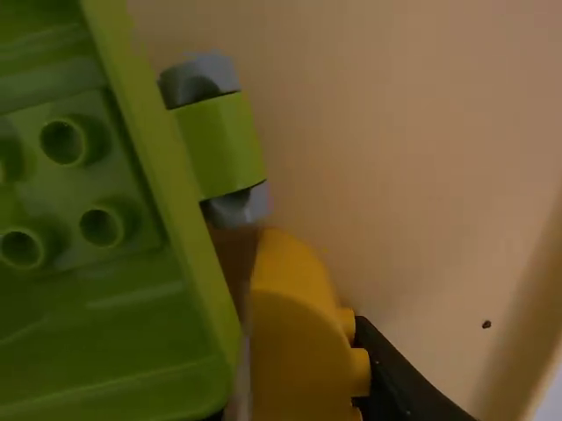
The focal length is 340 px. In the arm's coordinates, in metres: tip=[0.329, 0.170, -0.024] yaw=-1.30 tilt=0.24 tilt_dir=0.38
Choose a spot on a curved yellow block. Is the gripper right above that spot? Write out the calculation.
Curved yellow block: at (309, 373)
Where the gripper would land: (290, 338)
Error right in the image ≈ 0.005 m
Error up in the image ≈ 0.008 m, after correcting for the viewing angle (in raw pixels, the point is below the landing spot)
Image right, in the arm's axes = (cos(yaw), sin(yaw)) = (cos(-1.30), sin(-1.30)) = (0.267, -0.964)
Image up, in the arm's axes = (-sin(yaw), cos(yaw)) = (0.964, 0.267)
Move = error right × image right + error up × image up = 0.005 × (0.267, -0.964) + 0.008 × (0.964, 0.267) = (0.009, -0.003) m
New position = tip + move = (0.329, 0.170) + (0.009, -0.003) = (0.338, 0.167) m
Length of the move = √(0.009² + (-0.003)²) = 0.009 m
Lined up (within 0.02 m)? 0.009 < 0.02, so yes
